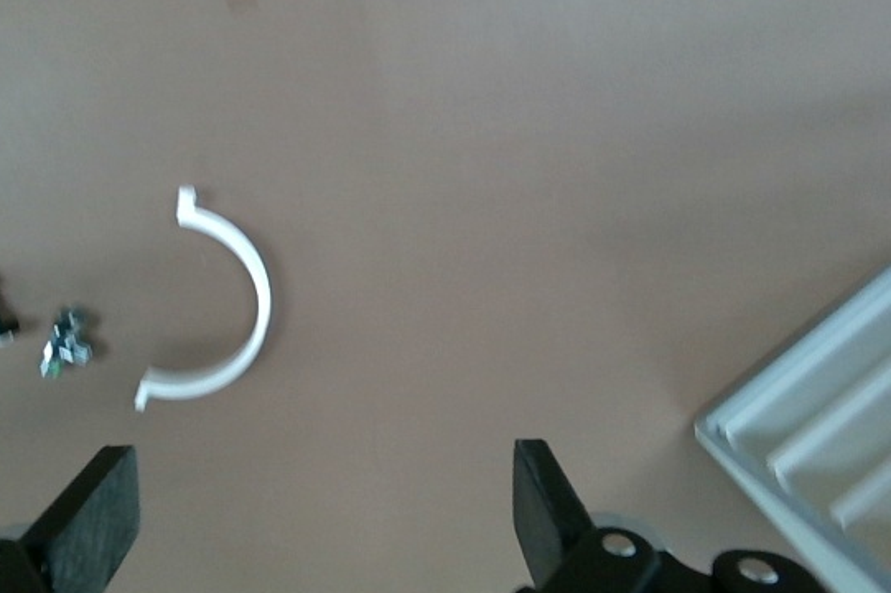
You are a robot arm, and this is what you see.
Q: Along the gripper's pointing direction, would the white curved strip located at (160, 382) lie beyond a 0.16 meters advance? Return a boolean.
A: true
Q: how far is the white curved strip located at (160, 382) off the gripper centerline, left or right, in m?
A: 0.171 to the left
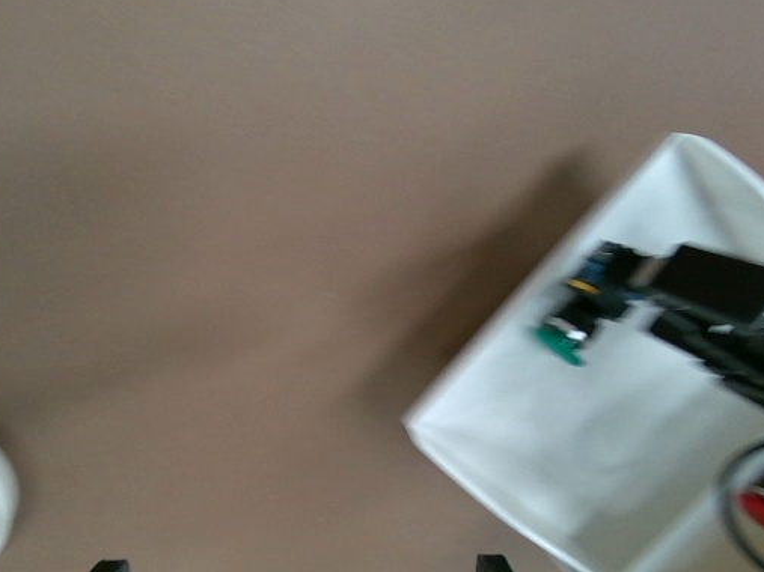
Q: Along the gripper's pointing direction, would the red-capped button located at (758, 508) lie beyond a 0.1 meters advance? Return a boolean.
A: true
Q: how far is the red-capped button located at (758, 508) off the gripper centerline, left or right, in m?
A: 0.300 to the right
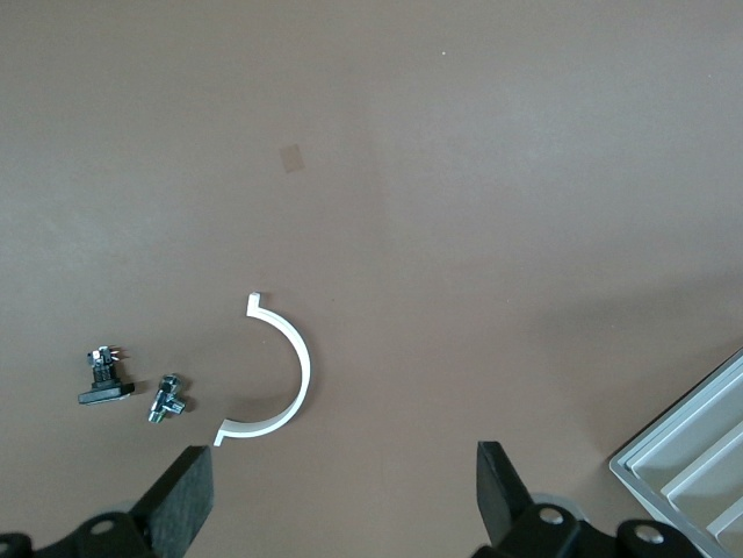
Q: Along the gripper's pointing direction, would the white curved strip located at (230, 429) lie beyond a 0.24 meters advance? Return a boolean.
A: true
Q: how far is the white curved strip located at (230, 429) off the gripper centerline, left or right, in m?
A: 0.168 to the left
